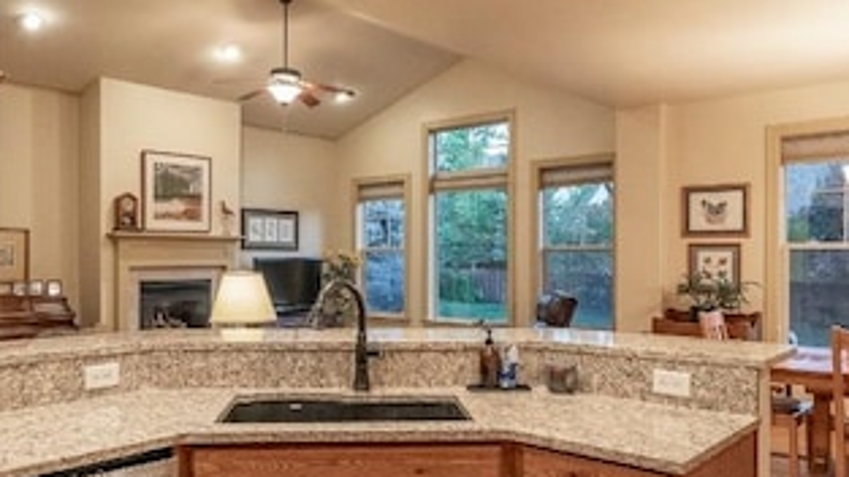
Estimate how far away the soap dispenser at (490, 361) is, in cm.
246.1
